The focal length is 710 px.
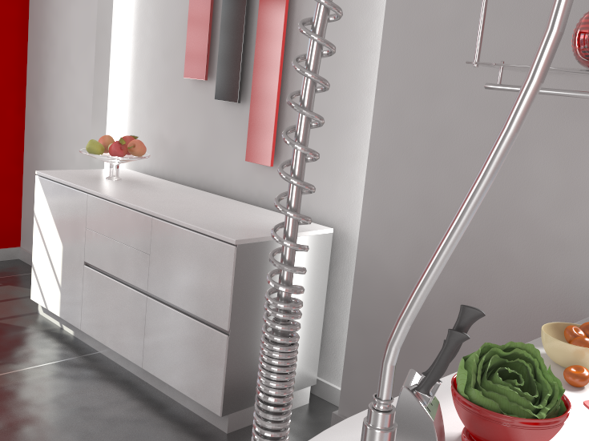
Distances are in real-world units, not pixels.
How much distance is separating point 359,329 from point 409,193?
0.66 metres

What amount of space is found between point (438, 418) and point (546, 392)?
0.83ft

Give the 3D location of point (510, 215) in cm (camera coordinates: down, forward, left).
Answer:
(-2, 258, -79)

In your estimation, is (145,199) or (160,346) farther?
(145,199)

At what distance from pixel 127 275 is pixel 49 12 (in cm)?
236

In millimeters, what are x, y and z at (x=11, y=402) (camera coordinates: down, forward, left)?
(817, 3247, 1272)

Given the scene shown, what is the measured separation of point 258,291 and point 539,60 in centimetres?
272

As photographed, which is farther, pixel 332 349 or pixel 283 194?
pixel 332 349

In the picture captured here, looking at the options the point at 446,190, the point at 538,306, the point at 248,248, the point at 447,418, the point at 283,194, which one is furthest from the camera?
the point at 248,248

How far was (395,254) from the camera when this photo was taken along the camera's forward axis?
2957 mm

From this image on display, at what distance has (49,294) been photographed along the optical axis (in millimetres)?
4146

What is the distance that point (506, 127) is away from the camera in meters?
0.46

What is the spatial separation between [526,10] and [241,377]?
6.22 ft

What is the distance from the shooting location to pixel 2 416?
10.2 ft

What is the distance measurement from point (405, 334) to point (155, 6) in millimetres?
4209

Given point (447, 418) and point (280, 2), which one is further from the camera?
point (280, 2)

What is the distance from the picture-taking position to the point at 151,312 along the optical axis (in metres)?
3.42

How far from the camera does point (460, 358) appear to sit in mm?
2772

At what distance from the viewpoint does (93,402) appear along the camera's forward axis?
332 cm

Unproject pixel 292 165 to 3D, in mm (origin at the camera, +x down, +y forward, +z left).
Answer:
(-47, 598, 2)

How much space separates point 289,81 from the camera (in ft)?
11.9

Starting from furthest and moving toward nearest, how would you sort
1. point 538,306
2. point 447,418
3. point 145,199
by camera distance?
1. point 145,199
2. point 538,306
3. point 447,418

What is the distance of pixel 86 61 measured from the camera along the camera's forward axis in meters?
4.60
